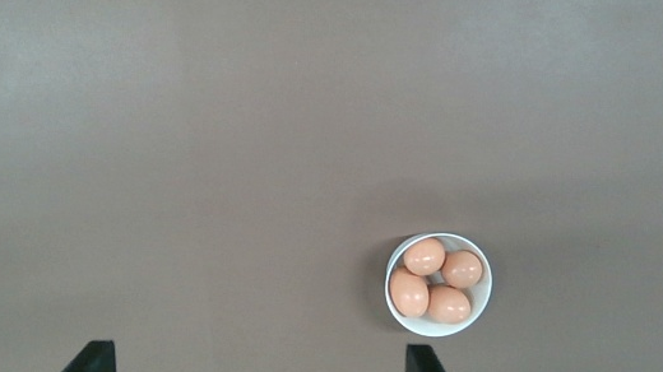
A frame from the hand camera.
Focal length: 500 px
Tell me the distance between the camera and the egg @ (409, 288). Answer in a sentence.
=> The distance between the lens and the egg @ (409, 288) is 532 mm.
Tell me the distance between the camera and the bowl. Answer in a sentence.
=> The distance between the lens and the bowl is 546 mm.
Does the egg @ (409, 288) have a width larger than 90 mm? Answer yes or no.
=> No
